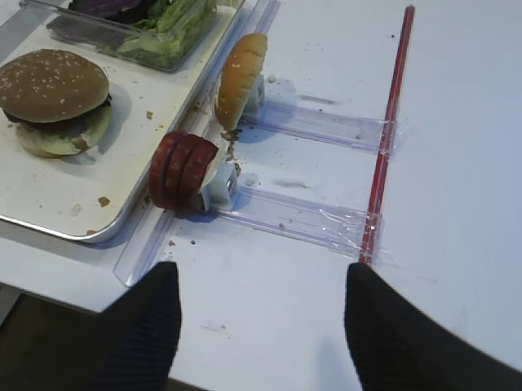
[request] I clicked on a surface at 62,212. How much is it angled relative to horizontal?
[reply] 0°
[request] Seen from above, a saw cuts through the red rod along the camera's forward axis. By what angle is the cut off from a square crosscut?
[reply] 73°
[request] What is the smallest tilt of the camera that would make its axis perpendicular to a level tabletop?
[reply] 33°
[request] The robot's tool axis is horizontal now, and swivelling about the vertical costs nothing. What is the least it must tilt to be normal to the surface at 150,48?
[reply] 1°
